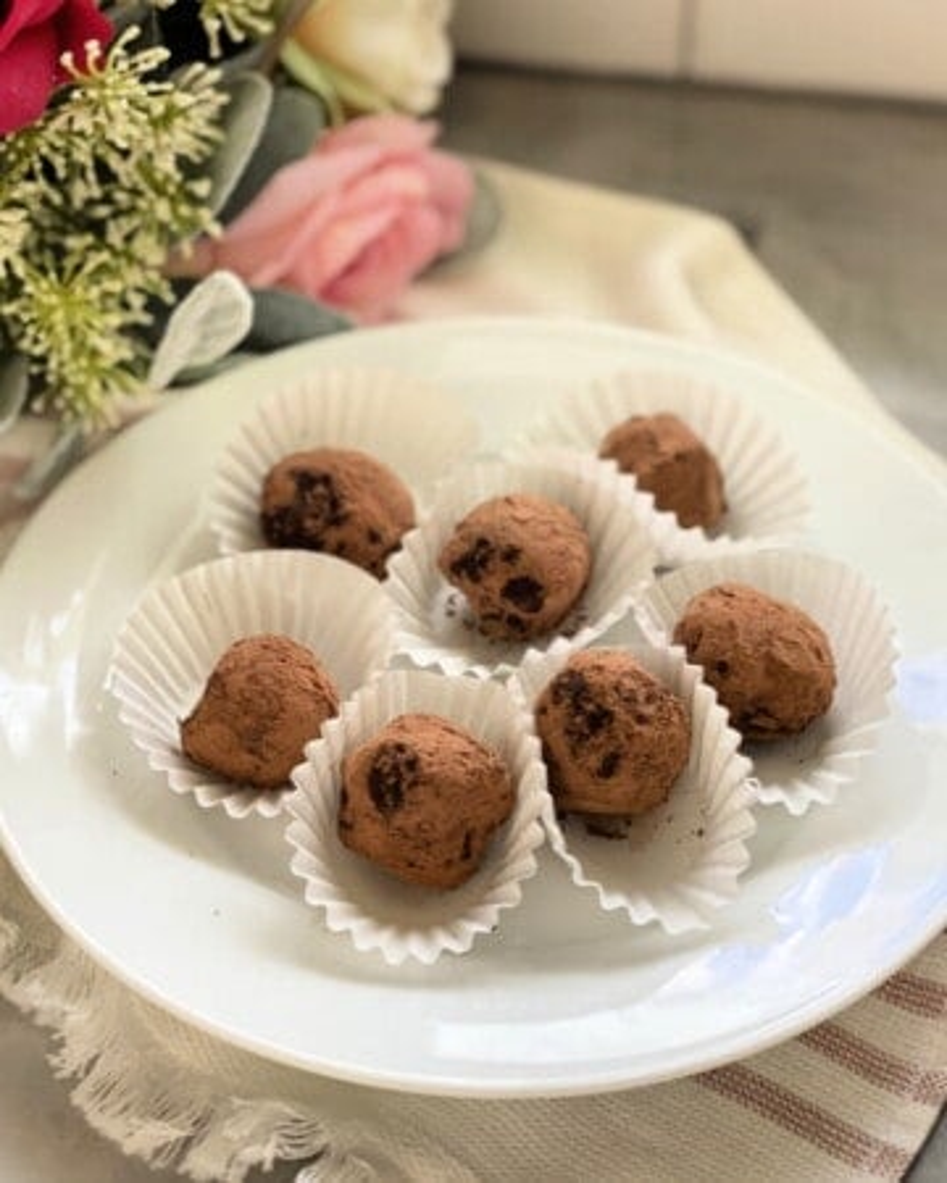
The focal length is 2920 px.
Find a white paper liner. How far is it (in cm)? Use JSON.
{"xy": [382, 892], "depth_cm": 50.9}
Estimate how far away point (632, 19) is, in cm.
73.9
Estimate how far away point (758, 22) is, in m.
0.730
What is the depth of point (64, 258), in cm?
59.1
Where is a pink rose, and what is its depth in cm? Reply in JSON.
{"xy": [351, 216], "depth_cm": 64.7}
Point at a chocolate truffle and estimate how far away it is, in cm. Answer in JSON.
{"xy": [424, 800], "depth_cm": 49.8}
